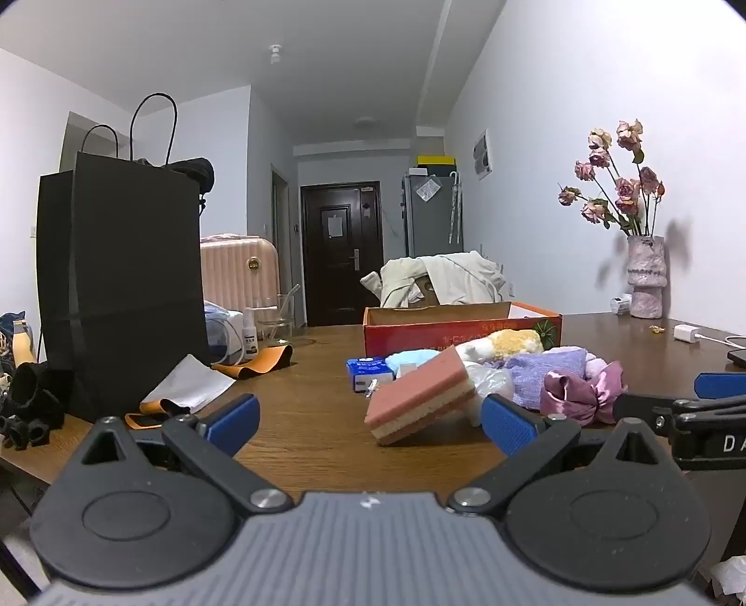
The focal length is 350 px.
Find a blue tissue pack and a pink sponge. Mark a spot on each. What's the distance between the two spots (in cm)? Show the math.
Blue tissue pack: at (363, 369), depth: about 44.9 cm
Pink sponge: at (405, 404), depth: about 28.6 cm
Offset across the image: about 3.9 cm
Depth offset = 44.9 - 28.6 = 16.3 cm
Distance = sqrt(offset across the image^2 + depth offset^2) = sqrt(3.9^2 + 16.3^2) = 16.8 cm
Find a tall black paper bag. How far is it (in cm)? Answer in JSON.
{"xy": [117, 226], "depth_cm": 33.1}
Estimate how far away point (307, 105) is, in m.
3.278
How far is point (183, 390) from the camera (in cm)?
41.4
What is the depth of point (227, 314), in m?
0.653
